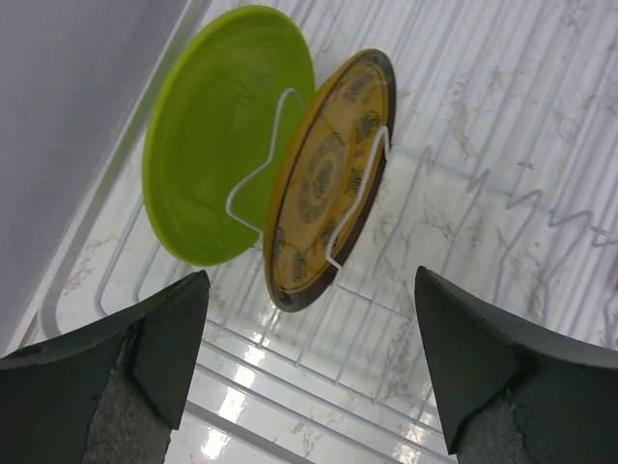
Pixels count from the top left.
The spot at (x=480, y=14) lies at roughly 30.4 cm from the camera.
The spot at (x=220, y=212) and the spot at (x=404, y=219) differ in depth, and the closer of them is the spot at (x=220, y=212).
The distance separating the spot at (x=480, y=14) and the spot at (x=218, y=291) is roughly 30.6 cm.
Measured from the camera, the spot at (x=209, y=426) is 28.6 cm away.
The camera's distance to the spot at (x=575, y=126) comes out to 29.1 cm.
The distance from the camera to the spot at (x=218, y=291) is 29.5 cm.
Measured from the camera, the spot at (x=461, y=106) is 29.8 cm away.
